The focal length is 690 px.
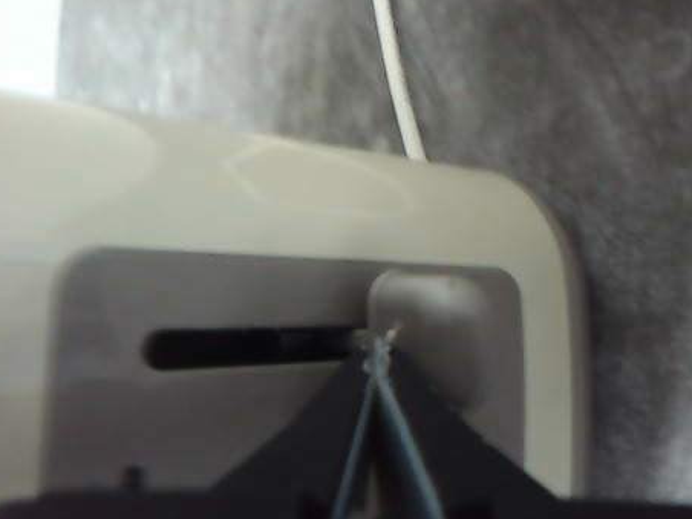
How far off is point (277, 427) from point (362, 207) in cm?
5.0

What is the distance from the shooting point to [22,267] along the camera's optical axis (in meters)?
0.11

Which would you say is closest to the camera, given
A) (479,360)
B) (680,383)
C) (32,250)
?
(32,250)

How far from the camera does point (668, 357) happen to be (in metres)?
0.18

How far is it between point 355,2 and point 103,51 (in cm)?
43.7

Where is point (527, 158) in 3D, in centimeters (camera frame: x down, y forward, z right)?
(-3.3, 22.3, 6.0)

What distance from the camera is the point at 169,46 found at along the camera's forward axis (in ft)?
1.70

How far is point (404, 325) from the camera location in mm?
148

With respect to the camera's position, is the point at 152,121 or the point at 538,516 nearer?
the point at 538,516

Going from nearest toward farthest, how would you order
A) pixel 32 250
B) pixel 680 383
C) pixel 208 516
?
pixel 208 516 < pixel 32 250 < pixel 680 383

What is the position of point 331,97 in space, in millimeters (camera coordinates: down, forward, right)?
(-78, 327, -7)

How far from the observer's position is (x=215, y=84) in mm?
444

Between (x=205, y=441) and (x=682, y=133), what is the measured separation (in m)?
0.14

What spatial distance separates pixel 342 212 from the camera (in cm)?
14.7

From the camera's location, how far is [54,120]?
0.12 meters

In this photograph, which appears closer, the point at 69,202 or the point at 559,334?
the point at 69,202

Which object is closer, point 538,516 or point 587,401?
point 538,516

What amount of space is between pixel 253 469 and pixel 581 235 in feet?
0.49

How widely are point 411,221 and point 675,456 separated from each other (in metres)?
0.10

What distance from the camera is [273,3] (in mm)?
380

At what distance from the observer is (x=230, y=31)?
0.43 m

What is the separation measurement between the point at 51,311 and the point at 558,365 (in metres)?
0.12

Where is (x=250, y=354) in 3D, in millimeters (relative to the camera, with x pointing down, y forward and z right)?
(18, 133, -18)
